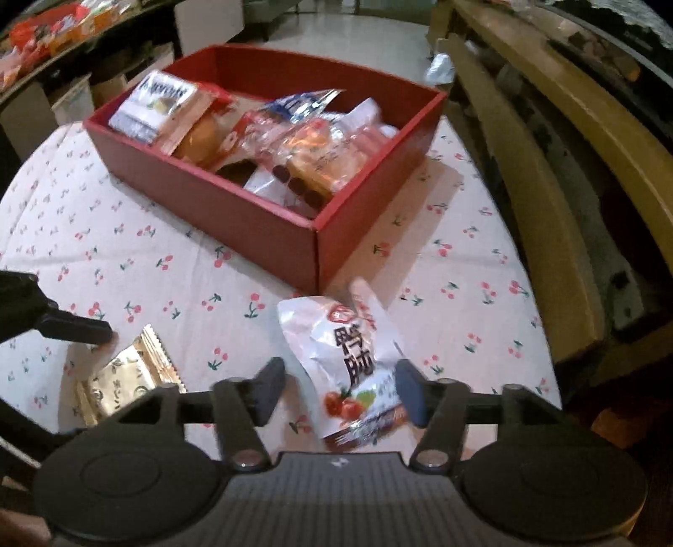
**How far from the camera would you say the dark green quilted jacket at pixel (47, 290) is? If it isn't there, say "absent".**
absent

**Not the pixel distance, the real one: how far is the spot at (489, 264) from the spot at (383, 40)?**
173.2 cm

**the depth at the spot at (263, 291)?**
19.5 cm

**Locate a white packet and estimate the distance from the camera (centimetres). If it isn't there, say "absent".**
(348, 362), 14.8 cm

